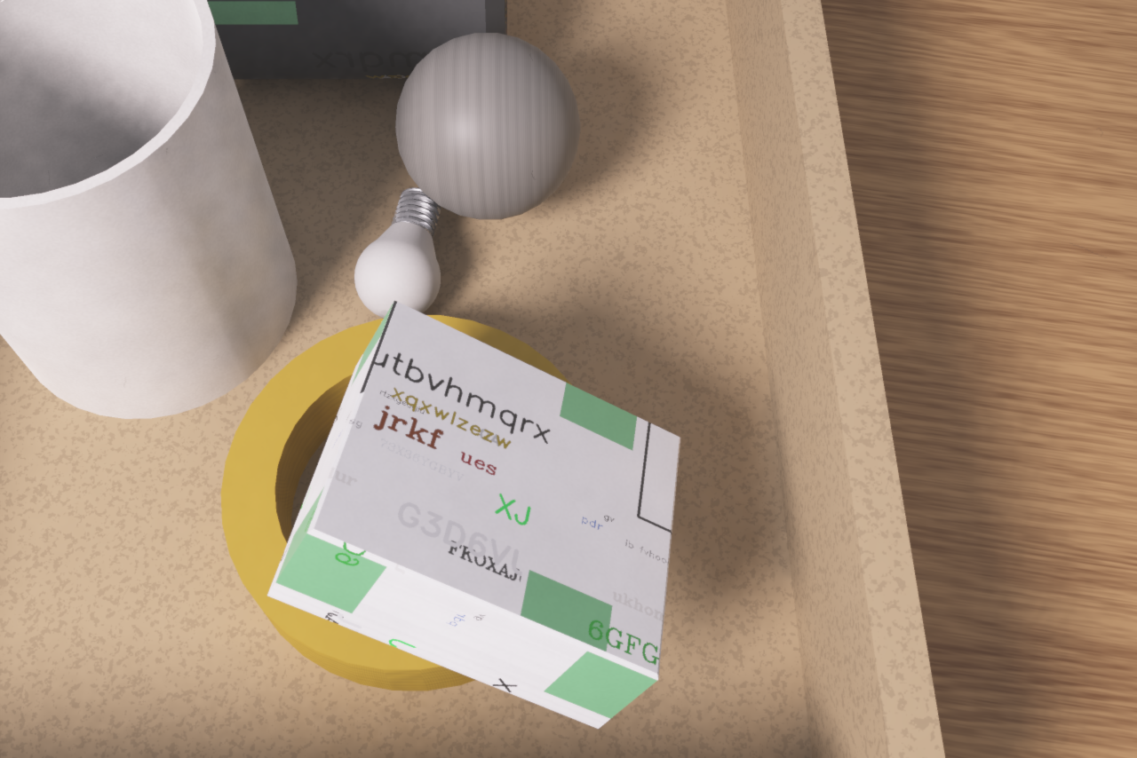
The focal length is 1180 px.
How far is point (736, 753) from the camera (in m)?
0.316
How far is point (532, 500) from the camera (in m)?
0.271
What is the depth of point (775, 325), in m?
0.357
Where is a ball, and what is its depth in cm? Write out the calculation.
Location: (488, 126)
Opposite edges: (487, 33), (487, 219)
Size in the image = 219 - 33 = 186 px
True size: about 5.5 cm
Depth = focal length * true size / size in the image = 1180 * 5.5 / 186 = 34.9 cm
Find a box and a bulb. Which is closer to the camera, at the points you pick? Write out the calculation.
Box: at (489, 522), depth: about 26.1 cm
Bulb: at (402, 258), depth: about 35.5 cm
Comparison: 26.1 < 35.5
Answer: box
